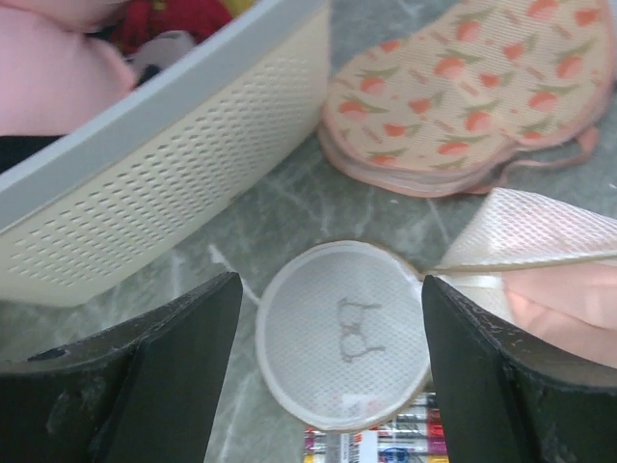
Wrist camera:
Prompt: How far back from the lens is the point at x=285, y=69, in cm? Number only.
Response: 31.0

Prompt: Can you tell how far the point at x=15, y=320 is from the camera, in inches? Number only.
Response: 15.8

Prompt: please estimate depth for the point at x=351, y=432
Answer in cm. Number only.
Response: 33.5

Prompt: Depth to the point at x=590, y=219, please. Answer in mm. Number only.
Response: 265

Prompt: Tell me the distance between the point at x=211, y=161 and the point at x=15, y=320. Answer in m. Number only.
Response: 0.246

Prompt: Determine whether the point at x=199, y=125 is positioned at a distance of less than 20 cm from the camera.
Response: no

